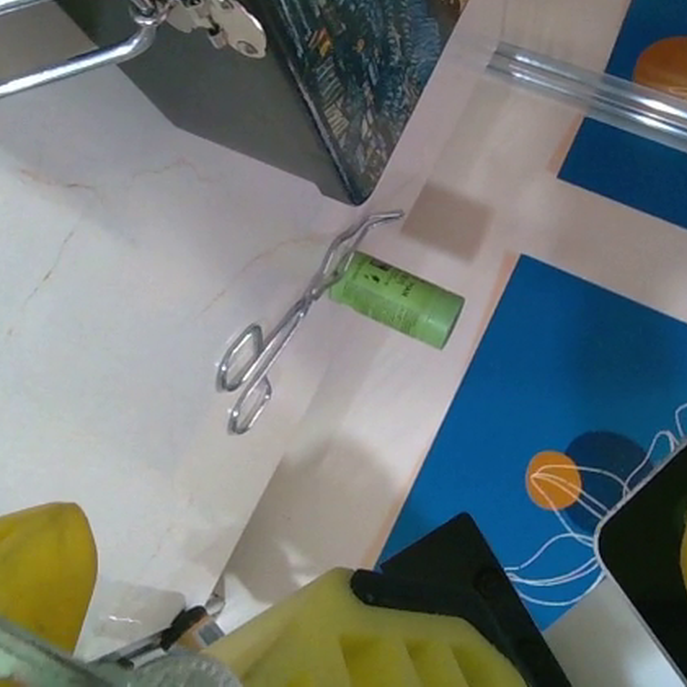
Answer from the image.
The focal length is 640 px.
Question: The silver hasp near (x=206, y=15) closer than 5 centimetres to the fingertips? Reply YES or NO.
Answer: NO

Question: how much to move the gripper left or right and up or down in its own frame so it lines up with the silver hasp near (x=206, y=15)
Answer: Go 3.9 centimetres left and 6.7 centimetres up.

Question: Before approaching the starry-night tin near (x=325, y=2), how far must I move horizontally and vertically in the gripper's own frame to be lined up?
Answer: It's 1.5 centimetres left and 6.9 centimetres up.

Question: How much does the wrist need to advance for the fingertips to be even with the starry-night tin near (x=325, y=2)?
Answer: Approx. 10.2 centimetres.

